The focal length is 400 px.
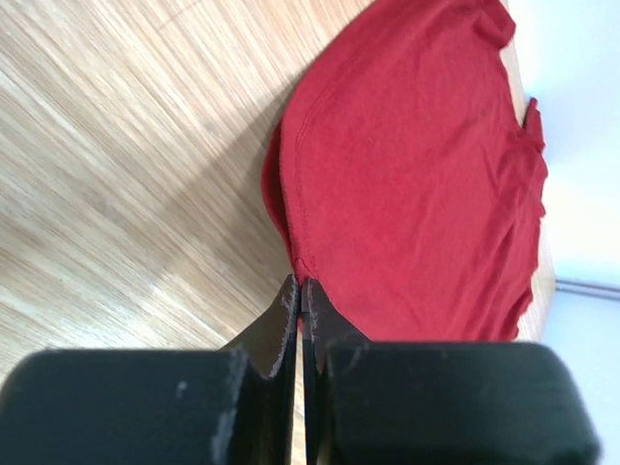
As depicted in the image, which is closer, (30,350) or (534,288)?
(30,350)

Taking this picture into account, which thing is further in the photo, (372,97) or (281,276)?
(372,97)

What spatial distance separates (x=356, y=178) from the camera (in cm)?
30.7

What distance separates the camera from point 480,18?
44.4 cm

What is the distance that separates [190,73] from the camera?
0.655ft

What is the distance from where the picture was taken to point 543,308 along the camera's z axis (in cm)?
86.6

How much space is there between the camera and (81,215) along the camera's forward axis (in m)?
0.169

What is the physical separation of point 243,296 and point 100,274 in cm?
8.4

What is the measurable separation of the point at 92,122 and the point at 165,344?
112mm

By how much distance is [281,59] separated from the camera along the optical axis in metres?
0.243

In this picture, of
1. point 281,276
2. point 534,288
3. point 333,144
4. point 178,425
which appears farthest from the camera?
point 534,288

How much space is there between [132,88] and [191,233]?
0.074 metres

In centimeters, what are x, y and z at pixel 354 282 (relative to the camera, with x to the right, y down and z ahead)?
(3.5, 4.0, 31.2)

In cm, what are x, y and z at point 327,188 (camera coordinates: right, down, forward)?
(1.2, -3.1, 28.2)

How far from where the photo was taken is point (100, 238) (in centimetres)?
17.5

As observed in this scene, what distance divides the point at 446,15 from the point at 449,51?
0.034 meters

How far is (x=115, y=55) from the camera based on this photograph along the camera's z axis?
0.173 metres

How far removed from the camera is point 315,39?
10.36 inches

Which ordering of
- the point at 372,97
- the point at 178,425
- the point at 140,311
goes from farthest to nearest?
1. the point at 372,97
2. the point at 140,311
3. the point at 178,425

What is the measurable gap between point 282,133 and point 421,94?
0.637 feet

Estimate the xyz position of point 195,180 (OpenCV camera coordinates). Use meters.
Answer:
(-0.060, -0.027, 0.208)

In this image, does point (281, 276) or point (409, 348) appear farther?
point (281, 276)

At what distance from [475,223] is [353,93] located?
28.5cm
